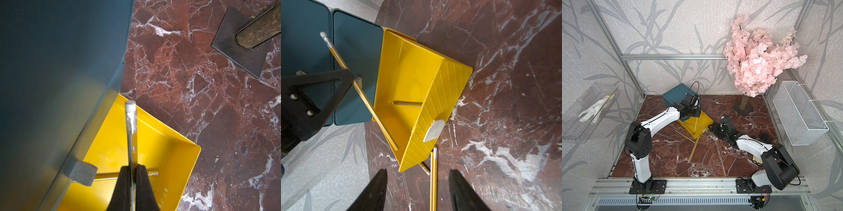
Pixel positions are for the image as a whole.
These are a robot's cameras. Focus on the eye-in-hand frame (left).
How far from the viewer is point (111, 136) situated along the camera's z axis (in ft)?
0.710

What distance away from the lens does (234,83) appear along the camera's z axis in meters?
0.304

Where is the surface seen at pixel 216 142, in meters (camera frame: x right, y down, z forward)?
(0.163, 0.075, 0.267)

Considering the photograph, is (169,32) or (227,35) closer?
(169,32)

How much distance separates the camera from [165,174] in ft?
0.727

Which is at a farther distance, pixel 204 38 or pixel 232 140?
pixel 204 38

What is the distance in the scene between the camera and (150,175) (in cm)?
22.2

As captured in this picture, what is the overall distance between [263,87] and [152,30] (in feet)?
1.023

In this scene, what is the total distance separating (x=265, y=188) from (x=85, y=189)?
37.2cm

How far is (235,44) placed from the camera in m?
0.321

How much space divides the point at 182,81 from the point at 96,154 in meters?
0.229

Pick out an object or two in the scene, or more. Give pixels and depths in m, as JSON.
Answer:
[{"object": "yellow pencil", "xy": [132, 127], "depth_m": 0.076}, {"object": "open yellow tier", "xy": [174, 164], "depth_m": 0.211}]

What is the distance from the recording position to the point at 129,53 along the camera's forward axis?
0.847 feet

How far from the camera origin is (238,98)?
29.9 centimetres

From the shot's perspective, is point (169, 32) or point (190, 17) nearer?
point (169, 32)

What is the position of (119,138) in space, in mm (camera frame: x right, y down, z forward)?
(-40, 58, 219)

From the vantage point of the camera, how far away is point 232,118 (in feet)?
0.936

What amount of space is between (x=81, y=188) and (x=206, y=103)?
0.294m
